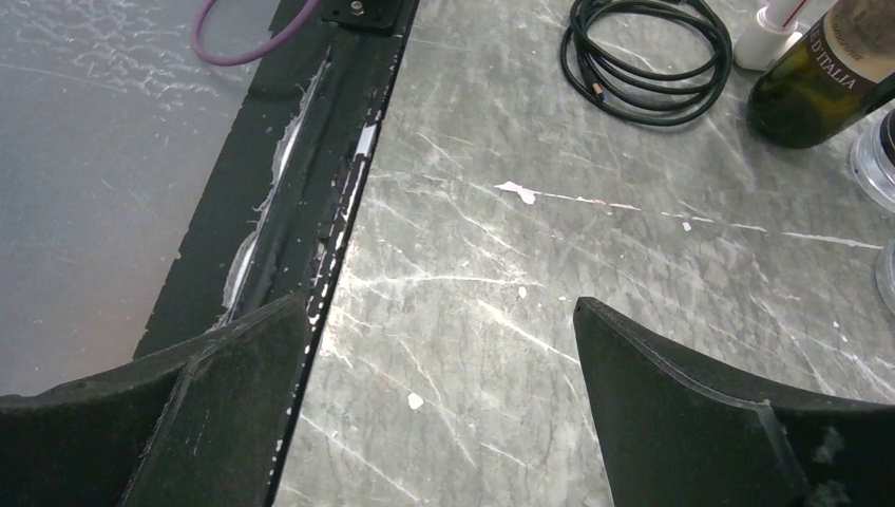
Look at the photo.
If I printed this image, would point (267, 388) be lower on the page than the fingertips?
yes
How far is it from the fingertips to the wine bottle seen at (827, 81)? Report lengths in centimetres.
35.6 centimeters
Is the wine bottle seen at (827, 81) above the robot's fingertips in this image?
yes
